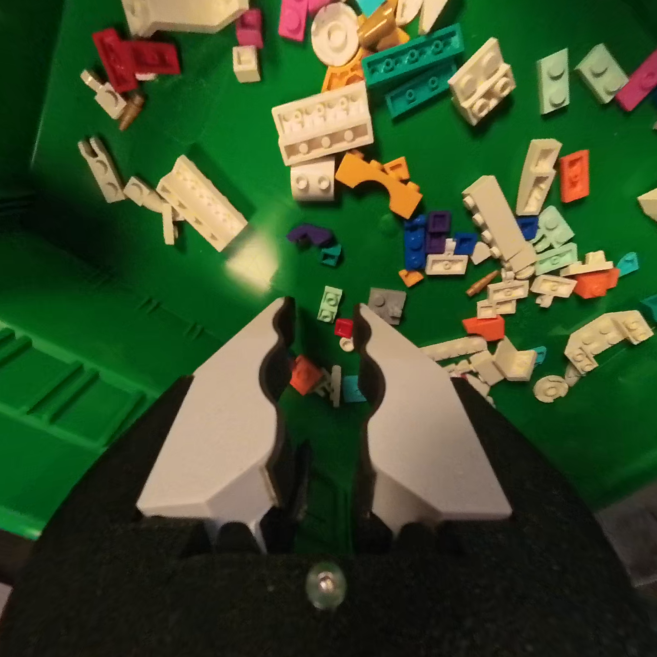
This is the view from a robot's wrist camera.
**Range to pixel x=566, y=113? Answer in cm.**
12.8

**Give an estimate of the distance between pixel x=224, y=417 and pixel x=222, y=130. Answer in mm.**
109

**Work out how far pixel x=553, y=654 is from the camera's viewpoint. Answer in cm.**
4.2

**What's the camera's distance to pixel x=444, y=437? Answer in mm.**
77

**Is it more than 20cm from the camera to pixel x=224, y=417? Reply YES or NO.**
NO.

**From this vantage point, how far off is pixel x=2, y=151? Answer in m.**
0.126

